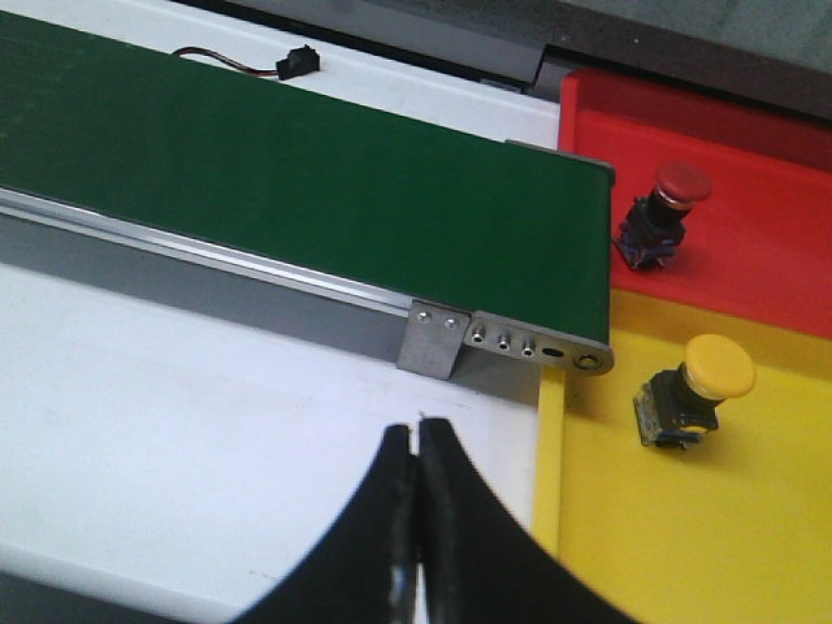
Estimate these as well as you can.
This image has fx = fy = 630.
Query: If the photo were rotated a quarter turn counterclockwise, would the green conveyor end up nearer the top or bottom?
Result: bottom
Query: In this photo, which edge of the green conveyor faces toward the red button @ x=680, y=181: left or right?
Result: right
Query: Which edge of the yellow button @ x=720, y=371, right or left as the camera sees it, should a person grab to hold it at the end nearest the gripper?
Result: left
Query: If the image is revealed gradually from the bottom up, which of the red button @ x=680, y=181 or the yellow button @ x=720, y=371 appears last?
Result: the red button
